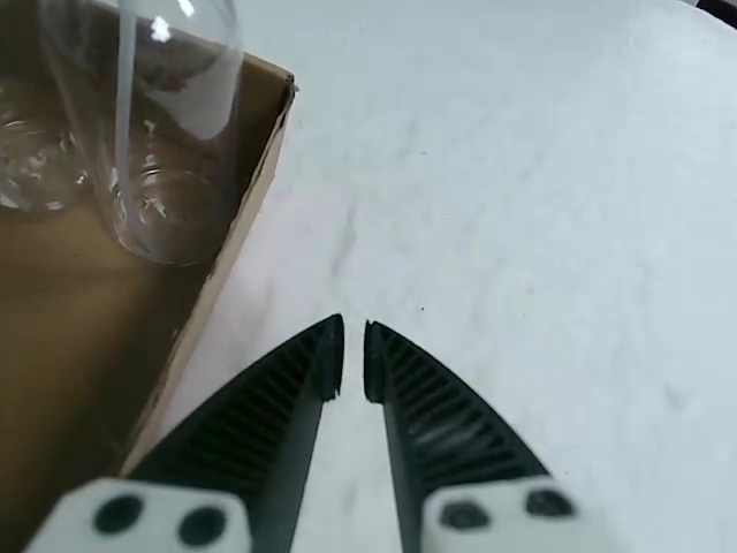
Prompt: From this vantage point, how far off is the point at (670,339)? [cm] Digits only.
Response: 23.7

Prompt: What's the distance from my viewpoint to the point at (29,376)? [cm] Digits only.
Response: 15.3

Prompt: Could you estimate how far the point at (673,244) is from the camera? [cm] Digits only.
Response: 26.7

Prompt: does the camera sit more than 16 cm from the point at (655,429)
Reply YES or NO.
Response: YES

